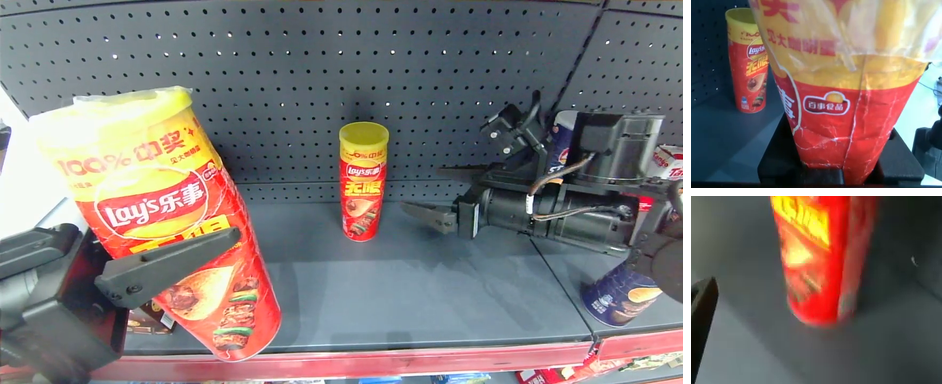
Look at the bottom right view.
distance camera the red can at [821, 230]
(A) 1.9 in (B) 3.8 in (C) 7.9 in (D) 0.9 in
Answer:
C
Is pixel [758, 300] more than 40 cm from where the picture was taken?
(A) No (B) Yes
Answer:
A
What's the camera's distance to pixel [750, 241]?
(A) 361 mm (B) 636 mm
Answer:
A
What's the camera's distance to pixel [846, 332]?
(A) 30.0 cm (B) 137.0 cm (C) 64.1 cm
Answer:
A
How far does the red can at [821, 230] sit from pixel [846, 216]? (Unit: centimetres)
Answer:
1.9 cm
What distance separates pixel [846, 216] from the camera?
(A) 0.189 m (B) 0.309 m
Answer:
A
